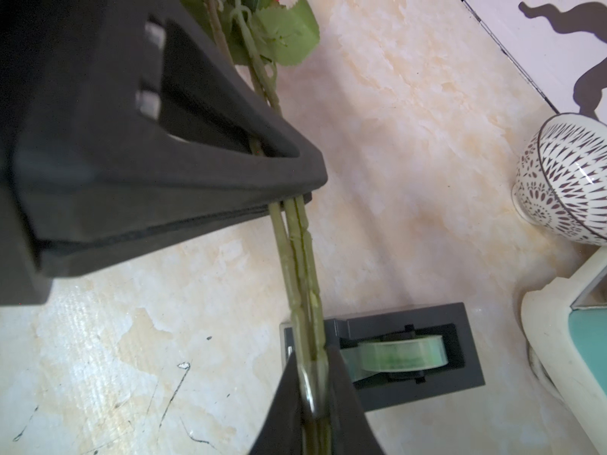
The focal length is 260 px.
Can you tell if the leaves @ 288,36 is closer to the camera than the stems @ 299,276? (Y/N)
N
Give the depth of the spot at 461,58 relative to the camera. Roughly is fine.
30 centimetres
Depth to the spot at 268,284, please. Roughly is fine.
20 centimetres
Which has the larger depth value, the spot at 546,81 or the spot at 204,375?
the spot at 546,81
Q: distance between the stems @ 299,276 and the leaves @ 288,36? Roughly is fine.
11 centimetres
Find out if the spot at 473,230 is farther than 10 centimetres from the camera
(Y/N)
Y
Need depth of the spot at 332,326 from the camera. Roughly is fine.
16 centimetres
